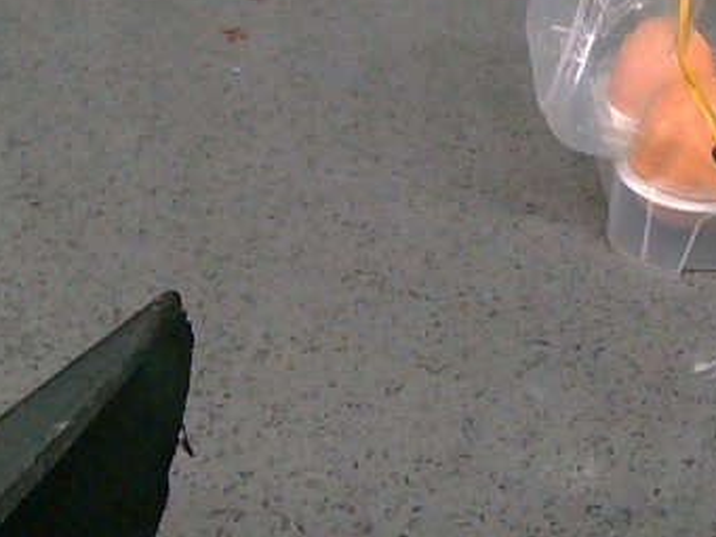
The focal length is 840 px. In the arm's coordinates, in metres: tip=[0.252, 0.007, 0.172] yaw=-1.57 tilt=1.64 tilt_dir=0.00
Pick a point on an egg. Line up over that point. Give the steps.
Egg: at (649, 62)
Where the gripper would land: below the picture
Offset right in the picture ≈ 0.054 m
Offset up in the picture ≈ 0.171 m
Picture right, in the arm's axes = (cos(yaw), sin(yaw)) = (cos(-1.57), sin(-1.57)) = (0.001, -1.000)
Picture up, in the arm's axes = (-sin(yaw), cos(yaw)) = (1.000, 0.001)
Move = offset right · picture right + offset up · picture up = 0.054 · (0.001, -1.000) + 0.171 · (1.000, 0.001) = (0.171, -0.054) m
New position = tip + move = (0.252, 0.007) + (0.171, -0.054) = (0.423, -0.047) m
Length of the move = √(0.171² + (-0.054)²) = 0.179 m
Lined up before moving (within 0.02 m)? 0.179 ≥ 0.02, so no
